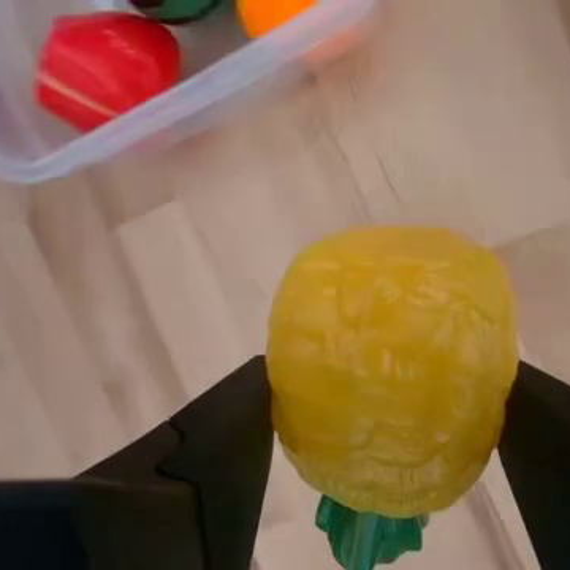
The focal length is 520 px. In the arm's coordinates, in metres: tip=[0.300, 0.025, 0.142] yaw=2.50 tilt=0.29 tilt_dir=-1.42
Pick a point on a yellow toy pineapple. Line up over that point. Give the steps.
Yellow toy pineapple: pixel (391, 372)
Going straight down, the gripper lands at: (392, 376)
Gap right in the image ≈ 0.002 m
Gap up in the image ≈ 0.009 m
Image right, in the arm's axes = (cos(yaw), sin(yaw)) = (cos(2.50), sin(2.50)) = (-0.801, 0.598)
Image up, in the arm's axes = (-sin(yaw), cos(yaw)) = (-0.598, -0.801)
Move = gap right * image right + gap up * image up = 0.002 * (-0.801, 0.598) + 0.009 * (-0.598, -0.801) = (-0.007, -0.006) m
New position = tip + move = (0.300, 0.025) + (-0.007, -0.006) = (0.293, 0.019) m
Distance to move = sqrt((-0.007)^2 + (-0.006)^2) = 0.009 m
Already lined up (within 0.02 m)? 0.009 < 0.02, so yes
